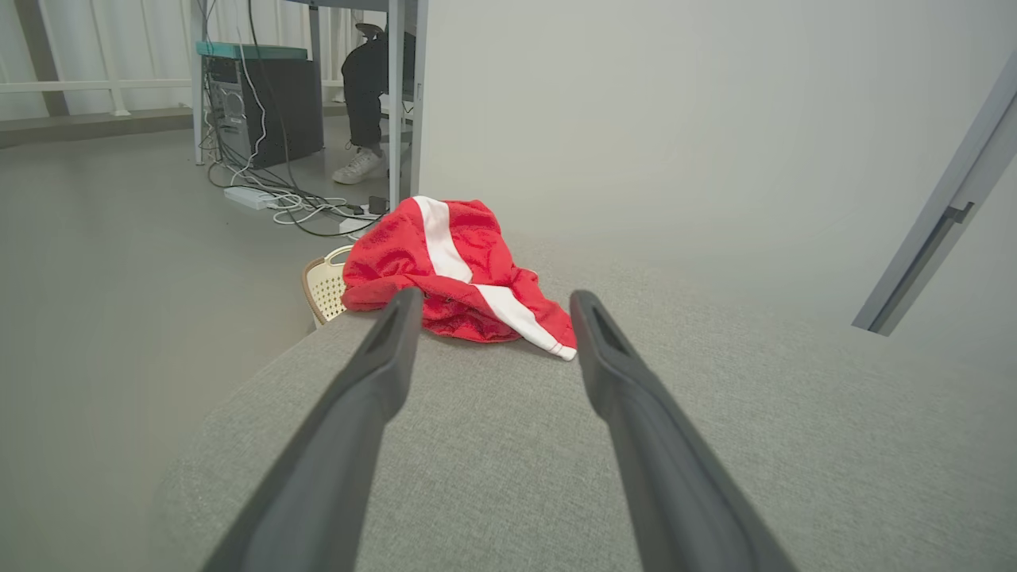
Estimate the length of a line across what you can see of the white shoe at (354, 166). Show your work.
Real size: about 23.9 cm
Edge pixels: (333, 175), (380, 156)
Apparent size = sqrt((380 - 333)^2 + (175 - 156)^2) = 51 px
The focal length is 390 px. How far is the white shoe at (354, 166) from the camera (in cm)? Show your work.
Depth = focal length * real size / apparent size = 390 * 23.9 / 51 = 182.8 cm
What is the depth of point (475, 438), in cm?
25.2
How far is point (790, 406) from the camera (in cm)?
29.9
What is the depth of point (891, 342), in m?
0.411
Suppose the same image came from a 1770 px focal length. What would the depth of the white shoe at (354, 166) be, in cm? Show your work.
Depth = focal length * real size / apparent size = 1770 * 23.9 / 51 = 829.5 cm
